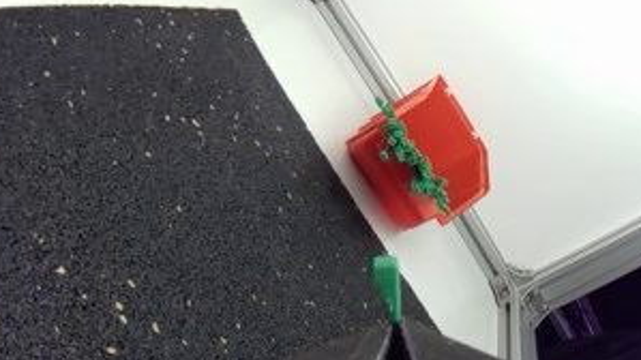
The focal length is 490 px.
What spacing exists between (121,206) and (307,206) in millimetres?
199

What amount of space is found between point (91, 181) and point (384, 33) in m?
0.681

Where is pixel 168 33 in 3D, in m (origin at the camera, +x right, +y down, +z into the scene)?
(-0.127, -0.119, 0.374)

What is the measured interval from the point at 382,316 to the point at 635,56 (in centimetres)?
64.2

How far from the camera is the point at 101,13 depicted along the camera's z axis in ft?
1.025

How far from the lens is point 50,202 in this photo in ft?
0.708

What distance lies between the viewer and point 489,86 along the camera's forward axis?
0.794m

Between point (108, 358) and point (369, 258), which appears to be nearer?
point (108, 358)

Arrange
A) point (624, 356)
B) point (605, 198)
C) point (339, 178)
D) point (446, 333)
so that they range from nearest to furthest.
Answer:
1. point (339, 178)
2. point (446, 333)
3. point (605, 198)
4. point (624, 356)

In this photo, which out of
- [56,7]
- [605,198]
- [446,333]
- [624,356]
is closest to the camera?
[56,7]

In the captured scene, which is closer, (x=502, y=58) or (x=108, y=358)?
(x=108, y=358)

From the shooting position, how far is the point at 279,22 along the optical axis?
0.635 m

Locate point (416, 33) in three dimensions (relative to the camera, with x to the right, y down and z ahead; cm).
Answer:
(16.2, -25.8, 81.1)

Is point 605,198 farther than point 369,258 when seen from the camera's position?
Yes

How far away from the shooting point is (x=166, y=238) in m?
0.272

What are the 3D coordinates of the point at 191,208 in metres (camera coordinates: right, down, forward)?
(-0.082, 0.018, 0.302)

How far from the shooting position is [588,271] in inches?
30.84

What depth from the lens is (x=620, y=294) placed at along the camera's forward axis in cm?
181.1

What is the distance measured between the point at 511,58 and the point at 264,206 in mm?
585

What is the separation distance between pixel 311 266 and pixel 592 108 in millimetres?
626

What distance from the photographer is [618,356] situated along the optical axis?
92.6 centimetres

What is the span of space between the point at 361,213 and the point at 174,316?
0.950 ft

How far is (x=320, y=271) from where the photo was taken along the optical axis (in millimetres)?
389
